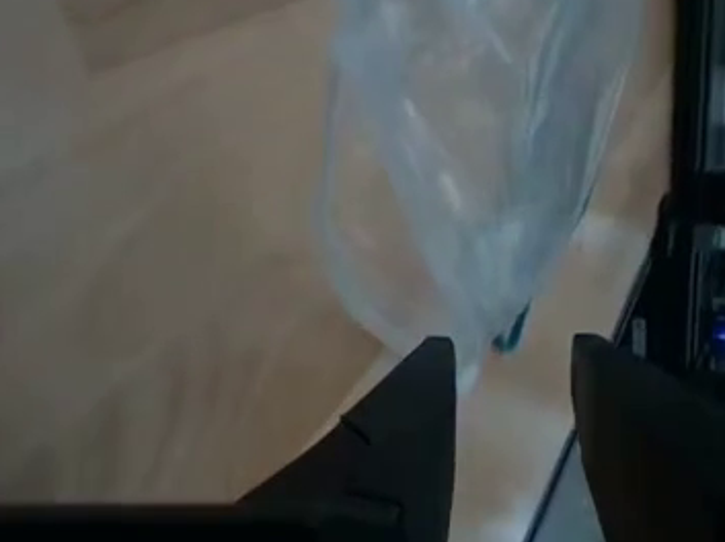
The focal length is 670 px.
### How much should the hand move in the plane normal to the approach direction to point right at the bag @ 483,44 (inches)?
0.1 left, 1.7 up

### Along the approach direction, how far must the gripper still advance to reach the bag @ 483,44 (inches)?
4.5

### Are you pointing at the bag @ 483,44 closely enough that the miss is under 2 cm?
nope

